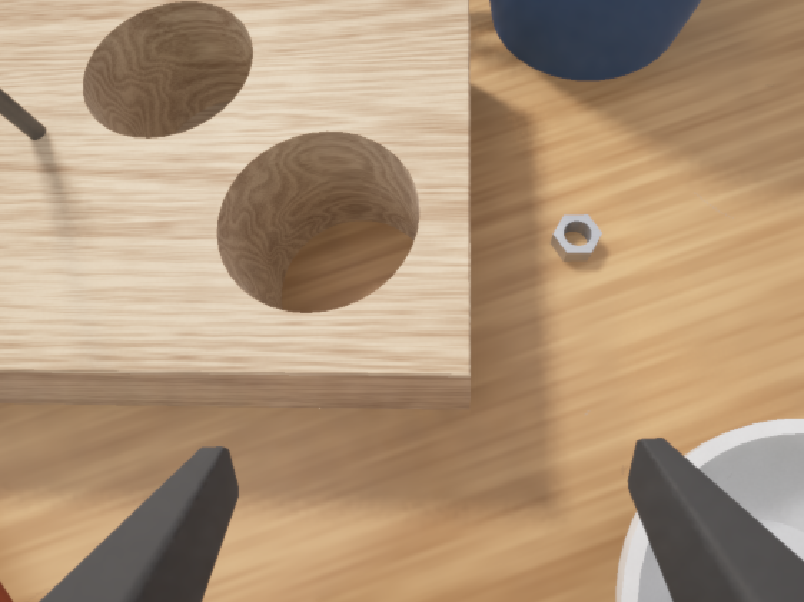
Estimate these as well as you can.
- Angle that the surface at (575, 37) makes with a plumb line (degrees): 8 degrees
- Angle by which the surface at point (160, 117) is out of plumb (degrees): 0 degrees
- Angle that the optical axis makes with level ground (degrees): 68 degrees
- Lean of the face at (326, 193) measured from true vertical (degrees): 0 degrees
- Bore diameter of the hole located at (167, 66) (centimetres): 4.8 centimeters
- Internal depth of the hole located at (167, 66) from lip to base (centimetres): 4.0 centimeters
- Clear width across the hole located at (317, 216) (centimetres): 4.9 centimeters
